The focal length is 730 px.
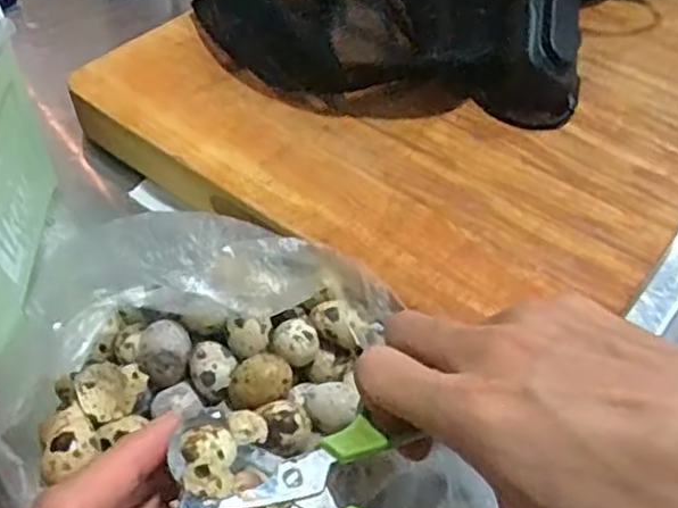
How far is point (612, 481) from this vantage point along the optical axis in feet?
0.780

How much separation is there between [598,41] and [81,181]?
45.0 cm

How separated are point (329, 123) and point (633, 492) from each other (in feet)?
0.971

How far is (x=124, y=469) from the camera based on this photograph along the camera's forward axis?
0.238m

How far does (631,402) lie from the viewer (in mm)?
243

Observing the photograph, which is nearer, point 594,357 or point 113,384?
point 594,357

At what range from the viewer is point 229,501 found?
0.784 ft

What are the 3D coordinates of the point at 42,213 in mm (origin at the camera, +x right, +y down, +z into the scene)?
(-177, -24, 442)

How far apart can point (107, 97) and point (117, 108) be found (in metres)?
0.013

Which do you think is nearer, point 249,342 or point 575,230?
point 249,342

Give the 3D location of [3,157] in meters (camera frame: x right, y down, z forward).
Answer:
(-0.178, -0.052, 0.395)

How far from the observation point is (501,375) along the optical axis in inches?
10.15

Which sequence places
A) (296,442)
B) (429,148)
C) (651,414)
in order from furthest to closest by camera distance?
(429,148), (296,442), (651,414)

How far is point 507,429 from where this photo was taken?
25.0cm

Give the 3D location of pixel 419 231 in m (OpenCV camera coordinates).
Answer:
(0.045, -0.013, 0.403)

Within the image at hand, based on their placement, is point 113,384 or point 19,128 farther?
point 19,128

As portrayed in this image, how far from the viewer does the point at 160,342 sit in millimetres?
354

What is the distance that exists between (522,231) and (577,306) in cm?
13.0

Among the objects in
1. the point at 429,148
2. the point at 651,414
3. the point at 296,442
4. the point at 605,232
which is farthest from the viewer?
the point at 429,148

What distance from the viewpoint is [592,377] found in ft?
0.826

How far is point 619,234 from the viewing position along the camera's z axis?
0.401 meters

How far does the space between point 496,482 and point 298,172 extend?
0.232 metres

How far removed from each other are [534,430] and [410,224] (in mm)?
180
